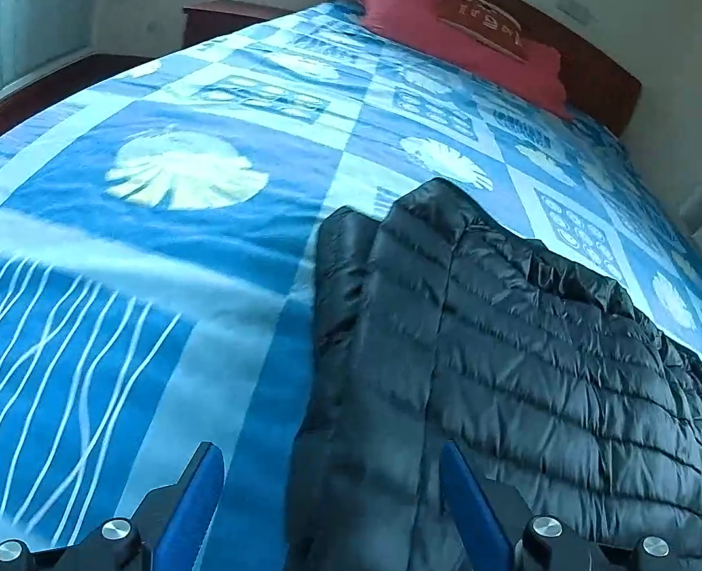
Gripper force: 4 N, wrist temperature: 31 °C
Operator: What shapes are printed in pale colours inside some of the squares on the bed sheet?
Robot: Some of the squares have pale seashell shapes printed on them.
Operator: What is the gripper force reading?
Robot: The gripper force reading is 4 N.
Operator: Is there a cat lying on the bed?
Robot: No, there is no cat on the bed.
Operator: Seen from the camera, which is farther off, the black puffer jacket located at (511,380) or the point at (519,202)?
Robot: point at (519,202)
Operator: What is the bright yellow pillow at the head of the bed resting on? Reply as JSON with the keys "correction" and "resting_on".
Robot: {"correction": "The pillow is red, not bright yellow.", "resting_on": "the bed"}
